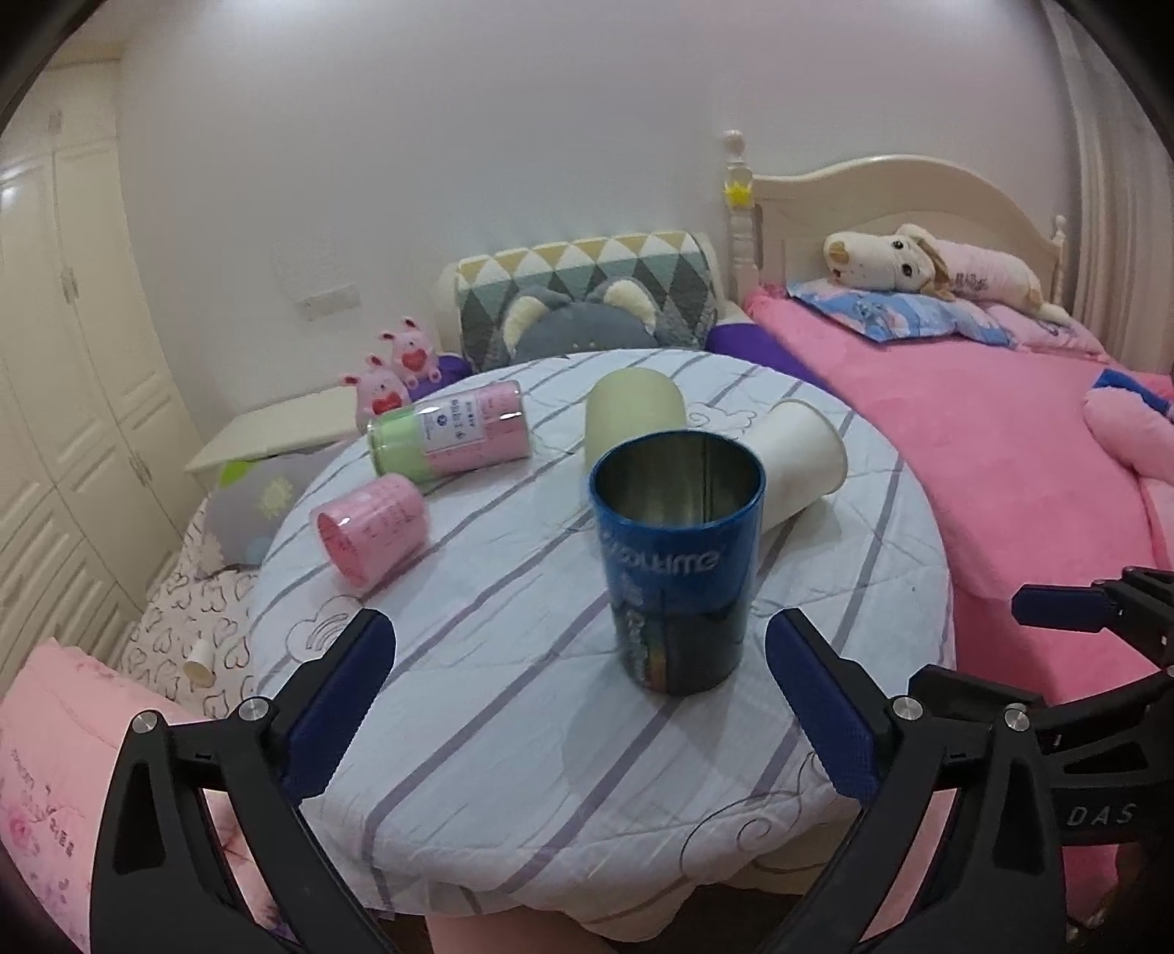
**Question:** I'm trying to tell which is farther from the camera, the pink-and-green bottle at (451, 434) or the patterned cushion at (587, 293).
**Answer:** the patterned cushion

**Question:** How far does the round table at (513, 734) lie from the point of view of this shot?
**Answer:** roughly 7.4 in

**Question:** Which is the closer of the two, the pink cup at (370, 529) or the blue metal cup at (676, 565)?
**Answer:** the blue metal cup

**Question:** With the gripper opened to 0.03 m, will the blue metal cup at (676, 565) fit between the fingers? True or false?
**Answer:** false

